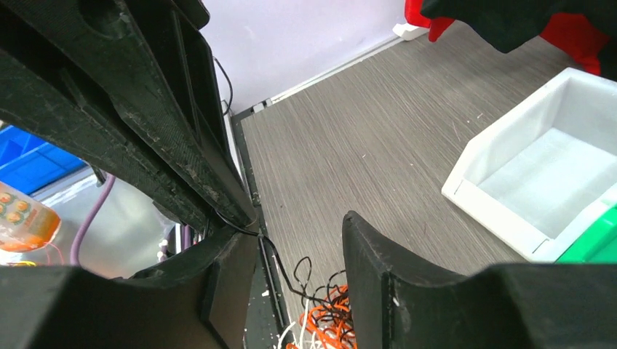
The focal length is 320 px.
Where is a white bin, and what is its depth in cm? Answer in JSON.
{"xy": [532, 181], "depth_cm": 35.2}
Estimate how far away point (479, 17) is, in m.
0.373
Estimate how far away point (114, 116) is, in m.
0.085
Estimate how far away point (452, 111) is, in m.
0.452
